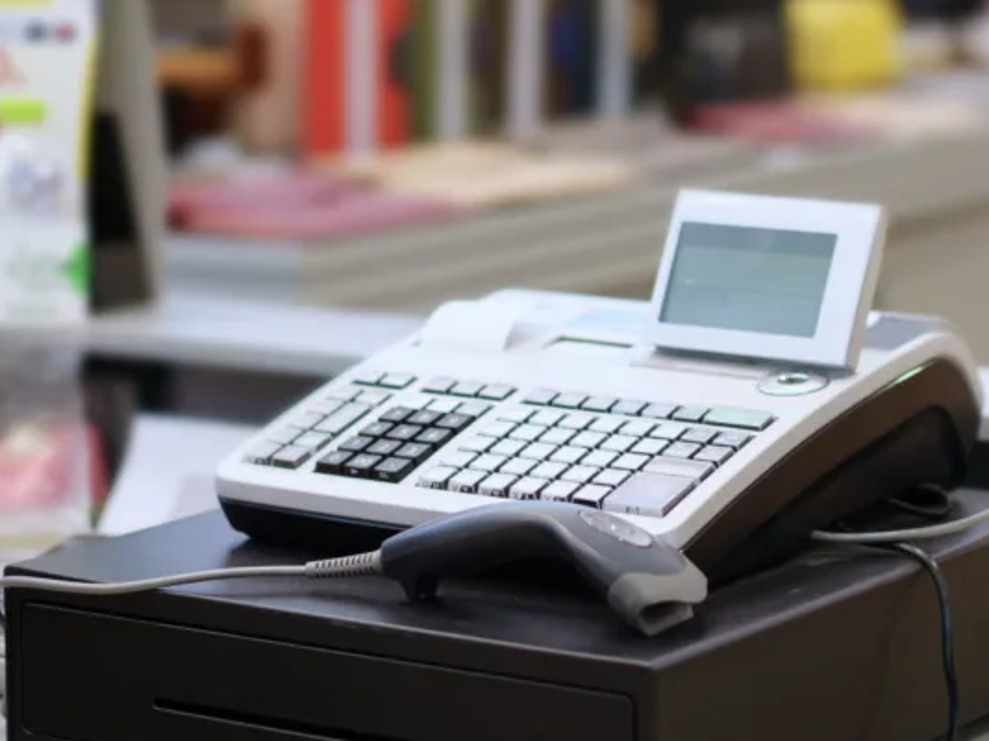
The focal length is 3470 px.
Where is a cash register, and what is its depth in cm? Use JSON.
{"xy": [641, 402], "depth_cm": 197.0}
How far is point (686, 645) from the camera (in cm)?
175.9
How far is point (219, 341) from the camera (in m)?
2.613
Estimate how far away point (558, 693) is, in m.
1.754
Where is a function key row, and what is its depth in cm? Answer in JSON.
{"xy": [652, 410], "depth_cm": 195.9}
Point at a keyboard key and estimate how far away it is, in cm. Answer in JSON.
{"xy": [649, 495], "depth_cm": 185.8}
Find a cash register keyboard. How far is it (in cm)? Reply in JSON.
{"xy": [512, 443], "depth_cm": 194.5}
